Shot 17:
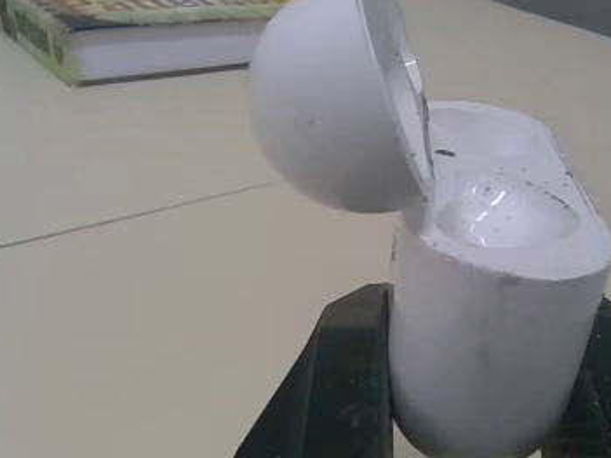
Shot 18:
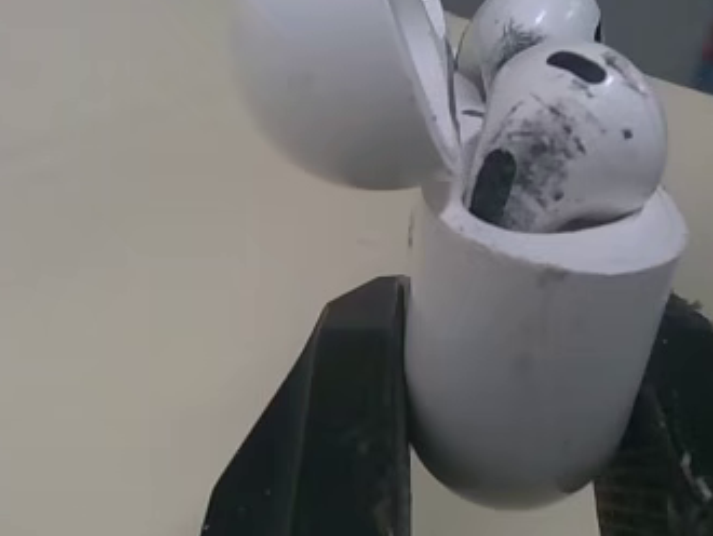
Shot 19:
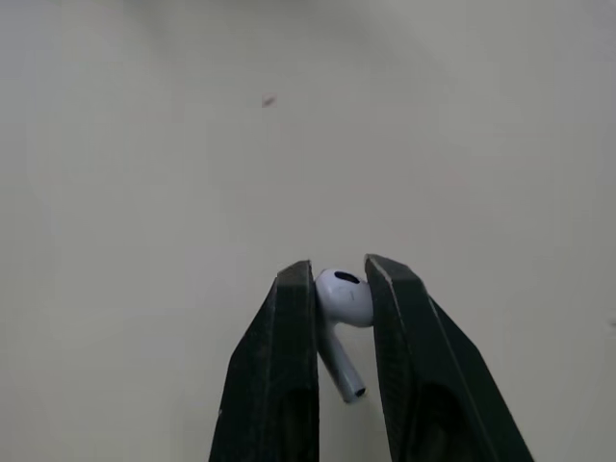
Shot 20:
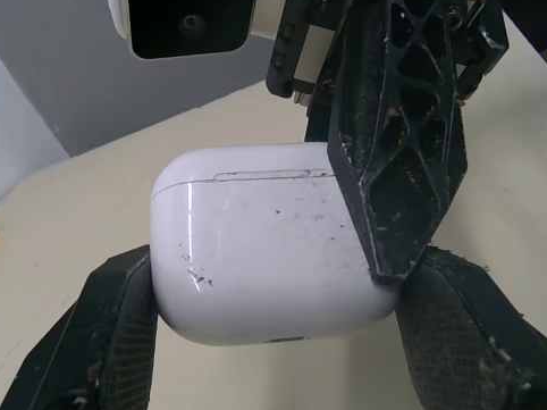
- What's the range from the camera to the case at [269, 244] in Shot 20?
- I'd say 8.5 centimeters.
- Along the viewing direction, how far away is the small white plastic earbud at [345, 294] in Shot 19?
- I'd estimate 8.7 centimeters.
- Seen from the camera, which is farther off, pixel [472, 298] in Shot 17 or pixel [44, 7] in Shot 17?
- pixel [44, 7] in Shot 17
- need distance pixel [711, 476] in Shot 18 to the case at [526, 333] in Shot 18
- Straight line: 1.7 centimeters.
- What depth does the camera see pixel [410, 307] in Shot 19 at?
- Roughly 7.1 centimeters.
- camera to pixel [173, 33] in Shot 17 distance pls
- Close to 43.3 centimeters.
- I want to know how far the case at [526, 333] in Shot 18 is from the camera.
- The case at [526, 333] in Shot 18 sits about 6.1 centimeters away.
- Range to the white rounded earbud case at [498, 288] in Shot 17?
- It's about 5.9 centimeters away.
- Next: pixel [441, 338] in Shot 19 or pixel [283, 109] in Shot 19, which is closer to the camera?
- It's pixel [441, 338] in Shot 19.
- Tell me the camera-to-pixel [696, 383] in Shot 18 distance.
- 6.6 centimeters or so.
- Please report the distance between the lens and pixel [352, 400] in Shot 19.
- 8.3 centimeters.
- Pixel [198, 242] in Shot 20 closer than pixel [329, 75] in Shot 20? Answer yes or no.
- yes
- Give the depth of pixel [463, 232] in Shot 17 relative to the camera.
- Roughly 6.3 centimeters from the viewpoint.
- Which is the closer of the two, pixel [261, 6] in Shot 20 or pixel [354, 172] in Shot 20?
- Pixel [354, 172] in Shot 20.
